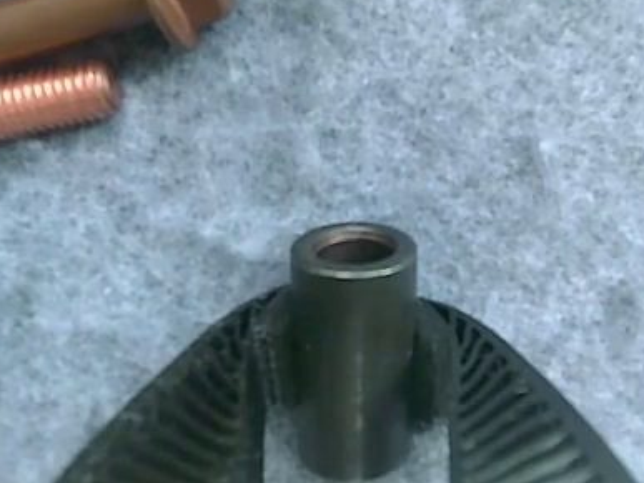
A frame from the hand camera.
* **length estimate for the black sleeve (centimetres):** 3.7
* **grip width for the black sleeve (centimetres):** 1.8
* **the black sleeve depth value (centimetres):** 10.5
